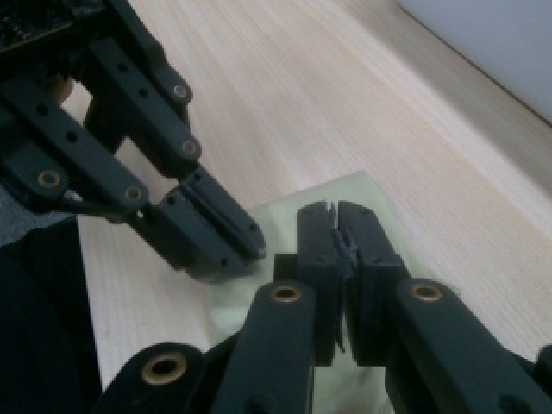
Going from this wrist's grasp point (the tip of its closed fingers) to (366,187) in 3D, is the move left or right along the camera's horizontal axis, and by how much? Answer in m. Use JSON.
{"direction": "right", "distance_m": 0.030}

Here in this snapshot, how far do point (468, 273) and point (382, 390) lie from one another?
0.206 feet

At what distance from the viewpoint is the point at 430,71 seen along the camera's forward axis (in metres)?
0.22

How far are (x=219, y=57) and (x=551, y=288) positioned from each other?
237mm

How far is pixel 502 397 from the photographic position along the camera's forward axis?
43 millimetres

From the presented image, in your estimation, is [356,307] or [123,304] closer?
[356,307]

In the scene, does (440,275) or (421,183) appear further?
(421,183)

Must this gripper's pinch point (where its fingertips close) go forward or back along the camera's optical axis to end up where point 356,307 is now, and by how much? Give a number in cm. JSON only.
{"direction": "back", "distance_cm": 3.9}

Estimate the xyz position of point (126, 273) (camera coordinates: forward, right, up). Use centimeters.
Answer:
(17.9, -6.9, -3.1)

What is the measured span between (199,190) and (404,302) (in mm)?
92

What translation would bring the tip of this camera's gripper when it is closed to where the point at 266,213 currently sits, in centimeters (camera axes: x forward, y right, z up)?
(7.1, -2.0, 0.4)

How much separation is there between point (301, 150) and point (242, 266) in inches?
3.54

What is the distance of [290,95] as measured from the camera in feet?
0.76

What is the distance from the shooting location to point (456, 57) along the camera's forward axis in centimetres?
22.8

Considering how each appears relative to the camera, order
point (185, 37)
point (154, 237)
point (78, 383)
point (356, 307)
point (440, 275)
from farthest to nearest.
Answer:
1. point (185, 37)
2. point (78, 383)
3. point (440, 275)
4. point (154, 237)
5. point (356, 307)

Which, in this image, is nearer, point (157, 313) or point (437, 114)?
point (157, 313)

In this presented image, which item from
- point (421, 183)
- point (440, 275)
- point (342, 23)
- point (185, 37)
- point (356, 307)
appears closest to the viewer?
point (356, 307)

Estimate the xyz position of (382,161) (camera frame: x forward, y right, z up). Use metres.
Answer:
(0.192, 0.055, 0.024)

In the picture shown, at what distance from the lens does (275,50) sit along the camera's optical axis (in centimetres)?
26.1

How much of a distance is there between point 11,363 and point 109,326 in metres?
0.14

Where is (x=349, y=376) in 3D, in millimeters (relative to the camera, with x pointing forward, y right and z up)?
(126, 25, -58)

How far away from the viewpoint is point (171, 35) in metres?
0.29

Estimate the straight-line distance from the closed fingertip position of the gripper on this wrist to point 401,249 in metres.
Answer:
0.07

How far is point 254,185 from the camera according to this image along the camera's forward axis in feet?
0.65

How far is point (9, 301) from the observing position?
280 millimetres

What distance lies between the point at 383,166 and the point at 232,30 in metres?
0.17

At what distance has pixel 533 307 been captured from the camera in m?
0.14
